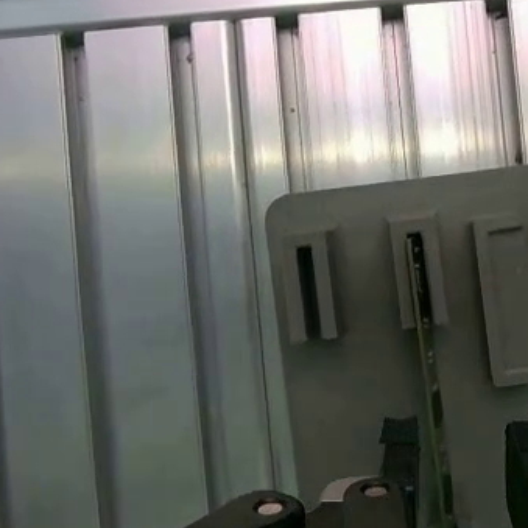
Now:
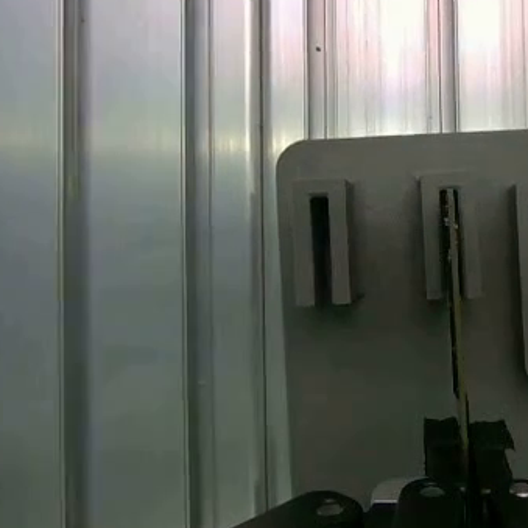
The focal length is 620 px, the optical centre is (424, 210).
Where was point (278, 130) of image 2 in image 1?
[262, 184]
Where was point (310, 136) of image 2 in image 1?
[291, 189]
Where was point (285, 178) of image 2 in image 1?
[274, 231]
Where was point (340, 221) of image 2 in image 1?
[320, 266]
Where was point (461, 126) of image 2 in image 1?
[423, 169]
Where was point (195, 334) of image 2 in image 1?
[202, 369]
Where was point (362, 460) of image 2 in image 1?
[356, 469]
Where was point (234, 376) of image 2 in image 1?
[239, 404]
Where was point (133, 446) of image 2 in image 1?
[154, 472]
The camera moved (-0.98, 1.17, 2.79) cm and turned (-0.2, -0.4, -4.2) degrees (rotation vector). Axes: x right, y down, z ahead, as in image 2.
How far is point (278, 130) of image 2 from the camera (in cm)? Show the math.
In image 1: (262, 184)
Lens distortion: small
Corrected for the turn = (262, 184) rotated by (0.2, 0.4, 4.2) degrees = (269, 170)
Parallax in y = 170 − 130 = 40 px
Pixels from centre = 170 − 210 = -40 px
Depth = (focal length × move down − pixels from centre × move ahead) ÷ parallax = (620 × 1.17 − (-40) × 2.79) ÷ 40 = (725.4 − (-111.6)) ÷ 40 = 837 ÷ 40 = 20.9 cm
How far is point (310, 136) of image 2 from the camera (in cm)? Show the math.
In image 1: (291, 189)
Lens distortion: small
Corrected for the turn = (291, 189) rotated by (0.2, 0.4, 4.2) degrees = (297, 177)
Parallax in y = 177 − 136 = 41 px
Pixels from centre = 177 − 210 = -33 px
Depth = (focal length × move down − pixels from centre × move ahead) ÷ parallax = (620 × 1.17 − (-33) × 2.79) ÷ 41 = (725.4 − (-92.07)) ÷ 41 = 817.47 ÷ 41 = 19.9 cm
